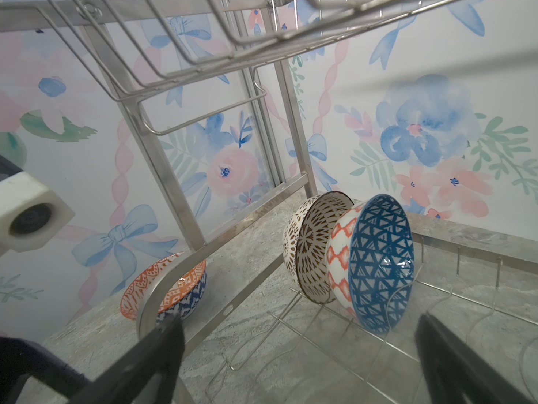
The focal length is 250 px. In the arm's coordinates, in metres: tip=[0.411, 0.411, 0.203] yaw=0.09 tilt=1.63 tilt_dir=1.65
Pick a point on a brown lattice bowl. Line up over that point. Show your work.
Brown lattice bowl: at (317, 249)
Spot straight below the gripper: below the image
Offset right in the image ≈ 0.005 m
Offset up in the image ≈ 0.144 m
Image right, in the arm's axes = (cos(yaw), sin(yaw)) = (cos(0.09), sin(0.09)) = (0.996, 0.090)
Image up, in the arm's axes = (-sin(yaw), cos(yaw)) = (-0.090, 0.996)
Move = offset right × image right + offset up × image up = 0.005 × (0.996, 0.090) + 0.144 × (-0.090, 0.996) = (-0.008, 0.144) m
Goal = tip + move = (0.411, 0.411) + (-0.008, 0.144) = (0.403, 0.555) m
Length of the move = √((-0.008)² + 0.144²) = 0.144 m
Lined up before the move (within 0.02 m)? 0.144 ≥ 0.02, so no
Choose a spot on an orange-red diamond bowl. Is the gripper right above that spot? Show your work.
Orange-red diamond bowl: at (338, 258)
Spot straight below the gripper: below the image
Offset right in the image ≈ 0.024 m
Offset up in the image ≈ 0.099 m
Image right, in the arm's axes = (cos(yaw), sin(yaw)) = (cos(0.09), sin(0.09)) = (0.996, 0.090)
Image up, in the arm's axes = (-sin(yaw), cos(yaw)) = (-0.090, 0.996)
Move = offset right × image right + offset up × image up = 0.024 × (0.996, 0.090) + 0.099 × (-0.090, 0.996) = (0.015, 0.101) m
Goal = tip + move = (0.411, 0.411) + (0.015, 0.101) = (0.426, 0.512) m
Length of the move = √(0.015² + 0.101²) = 0.102 m
Lined up (within 0.02 m)? 0.102 ≥ 0.02, so no
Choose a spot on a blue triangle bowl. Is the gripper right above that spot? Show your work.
Blue triangle bowl: at (380, 261)
Spot straight below the gripper: below the image
Offset right in the image ≈ 0.072 m
Offset up in the image ≈ 0.159 m
Image right, in the arm's axes = (cos(yaw), sin(yaw)) = (cos(0.09), sin(0.09)) = (0.996, 0.090)
Image up, in the arm's axes = (-sin(yaw), cos(yaw)) = (-0.090, 0.996)
Move = offset right × image right + offset up × image up = 0.072 × (0.996, 0.090) + 0.159 × (-0.090, 0.996) = (0.057, 0.165) m
Goal = tip + move = (0.411, 0.411) + (0.057, 0.165) = (0.468, 0.576) m
Length of the move = √(0.057² + 0.165²) = 0.175 m
Lined up (within 0.02 m)? 0.175 ≥ 0.02, so no
